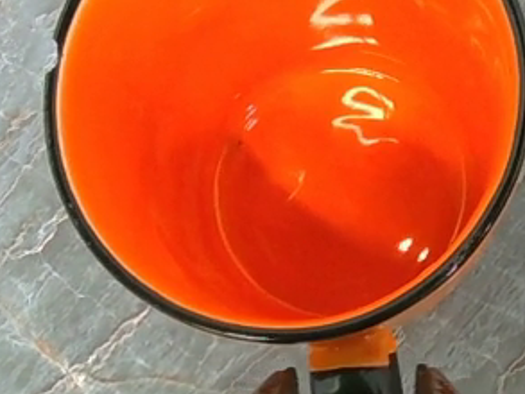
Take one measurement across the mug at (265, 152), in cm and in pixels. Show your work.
Real span ≈ 8.3 cm
Endpoints: (47, 81), (492, 226)
Span in pixels = √((492 - 47)² + (226 - 81)²) = 468 px
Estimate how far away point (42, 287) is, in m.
0.213
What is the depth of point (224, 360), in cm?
20.6
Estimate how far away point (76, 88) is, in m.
0.127
